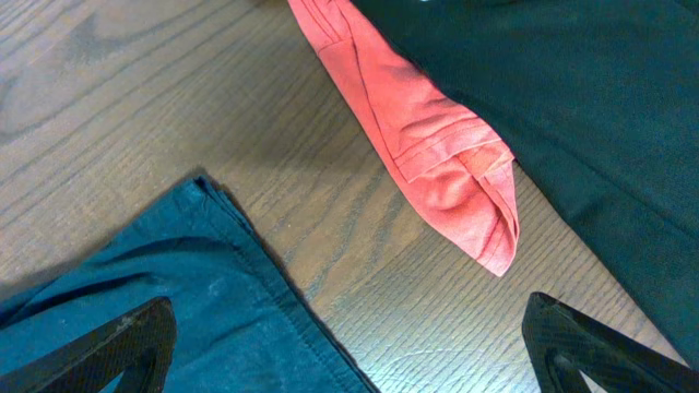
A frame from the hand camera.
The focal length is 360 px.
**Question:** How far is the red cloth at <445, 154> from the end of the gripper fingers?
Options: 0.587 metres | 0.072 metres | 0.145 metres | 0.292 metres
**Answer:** 0.145 metres

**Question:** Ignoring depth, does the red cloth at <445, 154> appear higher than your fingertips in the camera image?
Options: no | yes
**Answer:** yes

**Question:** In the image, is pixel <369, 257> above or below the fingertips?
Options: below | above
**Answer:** above

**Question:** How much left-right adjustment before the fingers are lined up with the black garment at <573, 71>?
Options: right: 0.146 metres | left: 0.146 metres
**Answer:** right: 0.146 metres

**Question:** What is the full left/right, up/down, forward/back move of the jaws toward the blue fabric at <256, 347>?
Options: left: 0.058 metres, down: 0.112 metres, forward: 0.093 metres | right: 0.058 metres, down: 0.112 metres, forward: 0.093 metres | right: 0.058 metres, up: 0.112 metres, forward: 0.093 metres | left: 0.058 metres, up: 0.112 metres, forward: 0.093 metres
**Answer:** left: 0.058 metres, down: 0.112 metres, forward: 0.093 metres

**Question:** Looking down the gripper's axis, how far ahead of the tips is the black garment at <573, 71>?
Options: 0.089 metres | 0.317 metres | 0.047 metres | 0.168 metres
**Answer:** 0.168 metres

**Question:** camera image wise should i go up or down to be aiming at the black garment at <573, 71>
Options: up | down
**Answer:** up

